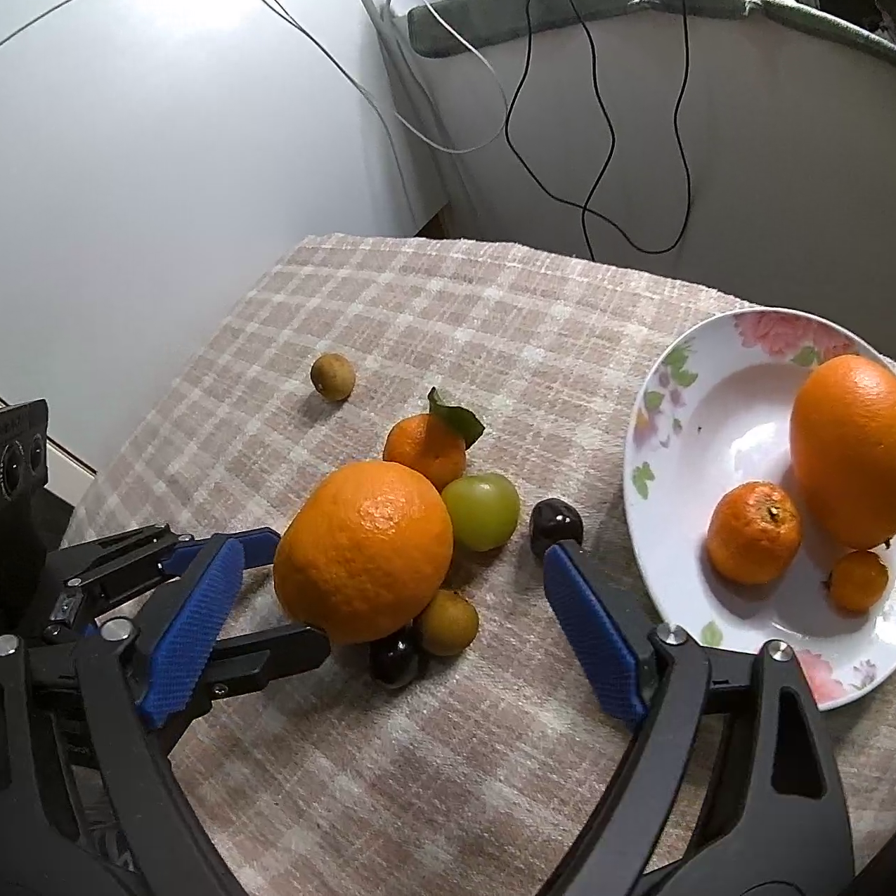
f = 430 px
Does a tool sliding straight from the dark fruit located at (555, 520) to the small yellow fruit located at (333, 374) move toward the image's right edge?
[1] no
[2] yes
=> [1] no
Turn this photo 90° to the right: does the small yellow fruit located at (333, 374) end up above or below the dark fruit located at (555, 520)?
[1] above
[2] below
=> [1] above
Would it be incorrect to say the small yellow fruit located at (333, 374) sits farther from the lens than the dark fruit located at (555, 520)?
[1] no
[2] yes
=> [1] no
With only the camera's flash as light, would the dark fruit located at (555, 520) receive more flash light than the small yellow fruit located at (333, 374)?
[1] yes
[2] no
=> [1] yes
